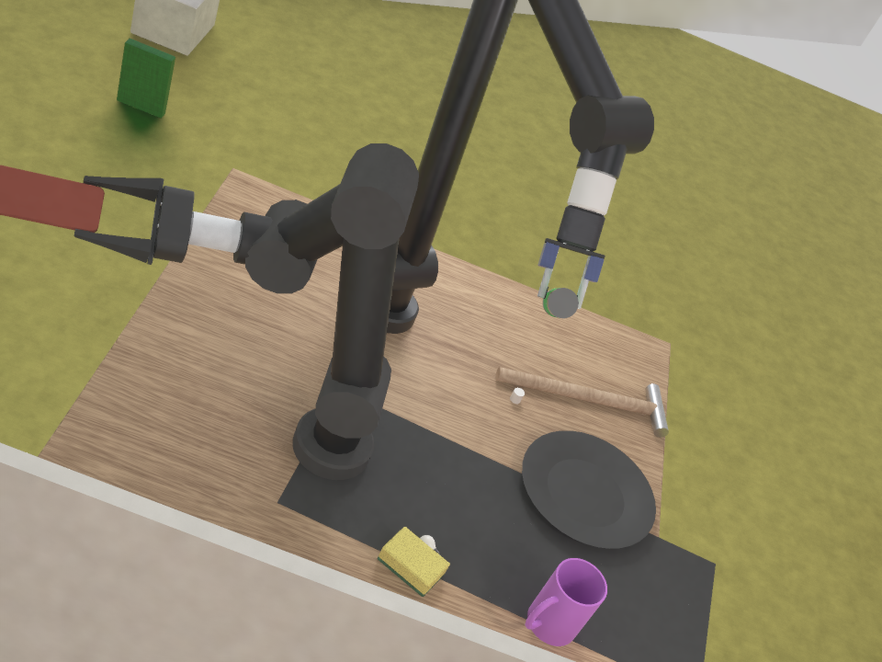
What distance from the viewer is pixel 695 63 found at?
5.53 meters

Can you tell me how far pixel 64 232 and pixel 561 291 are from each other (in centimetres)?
217.2

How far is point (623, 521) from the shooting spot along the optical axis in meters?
1.80

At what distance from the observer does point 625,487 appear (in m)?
1.85

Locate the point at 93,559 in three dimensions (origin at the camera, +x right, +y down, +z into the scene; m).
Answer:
(-0.342, 0.224, 1.068)

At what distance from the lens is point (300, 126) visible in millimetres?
4011

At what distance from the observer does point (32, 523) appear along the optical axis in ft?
3.45

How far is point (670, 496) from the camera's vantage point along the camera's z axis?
3.26 meters

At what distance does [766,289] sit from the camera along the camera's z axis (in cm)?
425.0

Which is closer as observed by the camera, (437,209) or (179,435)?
(179,435)

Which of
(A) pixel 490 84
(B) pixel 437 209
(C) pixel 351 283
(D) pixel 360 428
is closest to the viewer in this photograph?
(C) pixel 351 283

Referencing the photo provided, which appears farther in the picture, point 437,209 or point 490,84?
point 490,84

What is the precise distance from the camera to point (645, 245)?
13.744ft

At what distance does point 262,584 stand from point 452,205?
9.902ft

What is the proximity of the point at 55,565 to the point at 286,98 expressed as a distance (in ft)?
10.58

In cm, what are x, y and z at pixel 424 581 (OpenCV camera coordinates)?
(-2.4, 35.9, 155.7)

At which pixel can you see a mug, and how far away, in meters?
[560, 610], 1.537 meters

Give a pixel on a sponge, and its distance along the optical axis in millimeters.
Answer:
(413, 561), 1575 millimeters

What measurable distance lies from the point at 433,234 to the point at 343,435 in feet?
1.35
